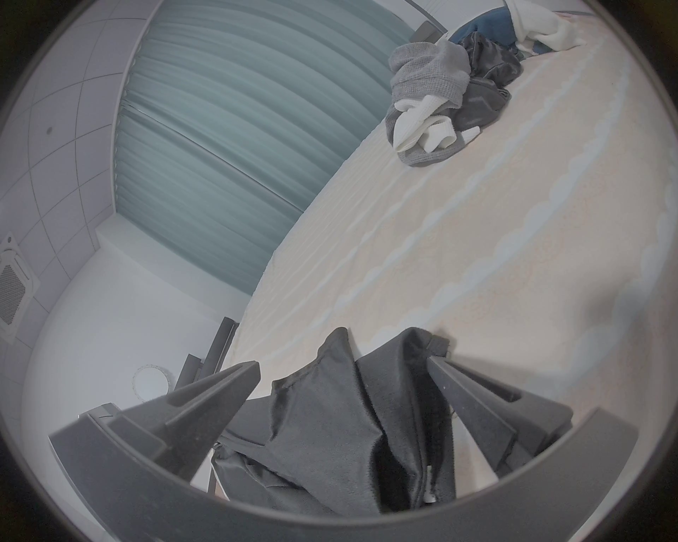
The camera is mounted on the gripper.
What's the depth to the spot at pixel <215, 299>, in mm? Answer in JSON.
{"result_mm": 2159}
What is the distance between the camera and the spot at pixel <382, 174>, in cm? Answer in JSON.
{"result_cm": 34.1}
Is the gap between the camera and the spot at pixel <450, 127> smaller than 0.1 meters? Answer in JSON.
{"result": false}
